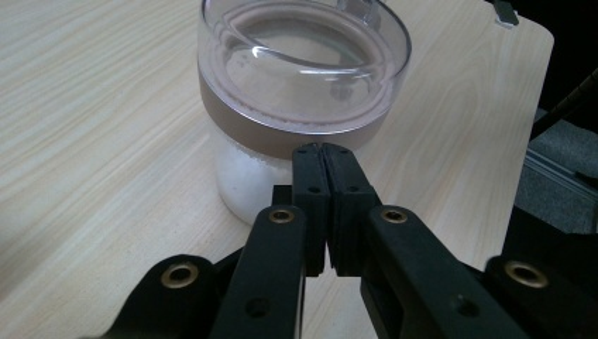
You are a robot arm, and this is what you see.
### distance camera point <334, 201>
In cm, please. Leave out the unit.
8.2

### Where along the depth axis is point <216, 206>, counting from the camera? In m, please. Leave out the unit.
0.179

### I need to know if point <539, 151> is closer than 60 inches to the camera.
Yes.

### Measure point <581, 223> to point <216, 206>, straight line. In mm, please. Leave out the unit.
1220

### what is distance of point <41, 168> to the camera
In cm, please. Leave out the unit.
17.7

